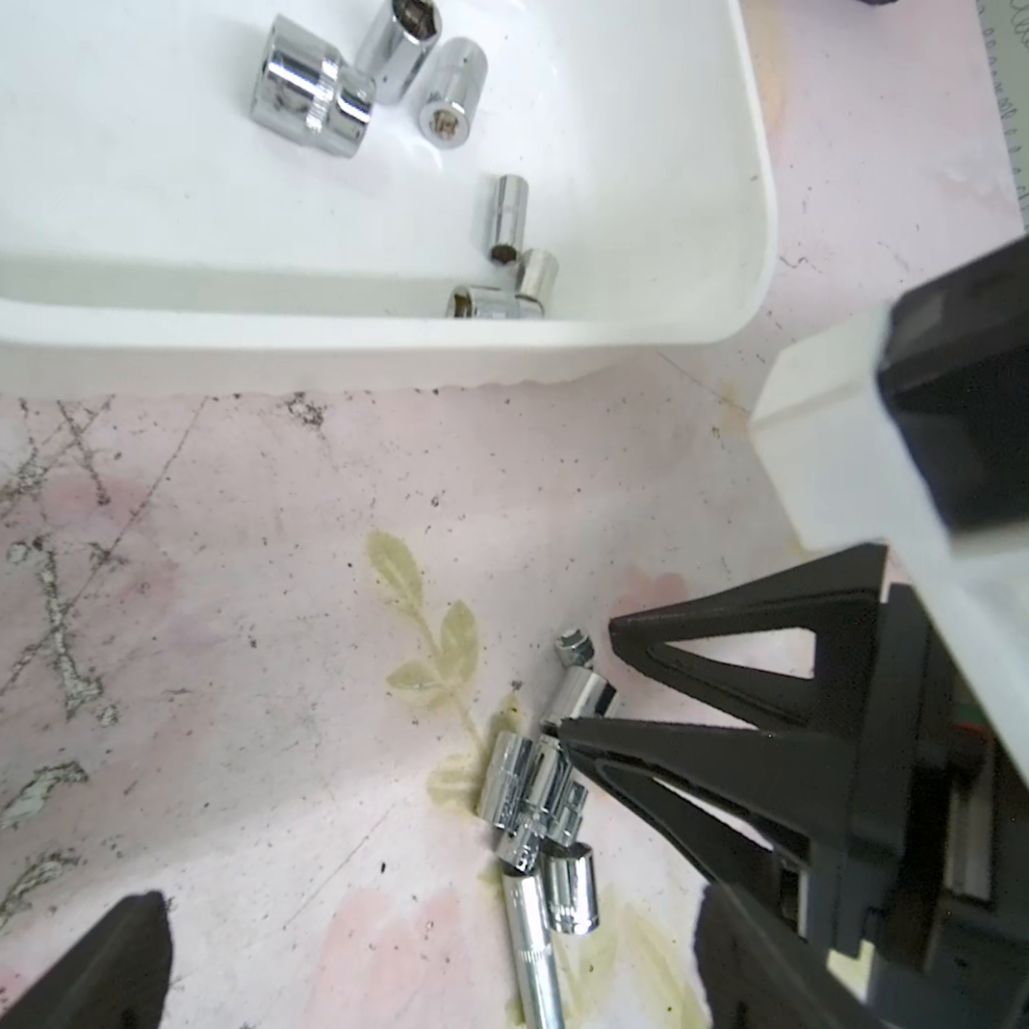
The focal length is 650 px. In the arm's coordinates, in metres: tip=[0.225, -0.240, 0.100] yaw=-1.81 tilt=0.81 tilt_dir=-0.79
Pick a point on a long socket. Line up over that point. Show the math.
Long socket: at (530, 962)
Spot straight below the gripper: (275, 828)
Error right in the picture: about 0.079 m
Error up in the picture: about -0.042 m
Picture right, in the arm's axes = (cos(yaw), sin(yaw)) = (cos(-1.81), sin(-1.81)) = (-0.237, -0.972)
Picture up, in the arm's axes = (-sin(yaw), cos(yaw)) = (0.972, -0.237)
Move = error right * picture right + error up * picture up = 0.079 * (-0.237, -0.972) + (-0.042) * (0.972, -0.237) = (-0.060, -0.067) m
Target = tip + move = (0.225, -0.240) + (-0.060, -0.067) = (0.165, -0.307) m
Distance to move = sqrt((-0.060)^2 + (-0.067)^2) = 0.090 m
Lined up before moving (within 0.02 m)? 0.090 >= 0.02, so no
